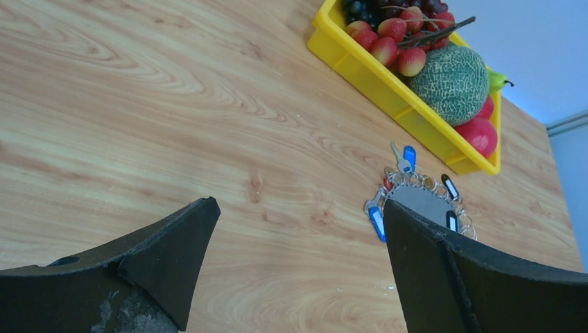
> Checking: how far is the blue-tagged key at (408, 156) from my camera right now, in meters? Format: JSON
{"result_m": 0.463}
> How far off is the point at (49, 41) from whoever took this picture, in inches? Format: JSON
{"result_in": 10.4}
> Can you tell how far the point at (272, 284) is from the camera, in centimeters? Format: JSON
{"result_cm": 29.6}
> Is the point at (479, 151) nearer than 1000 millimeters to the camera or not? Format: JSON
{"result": true}
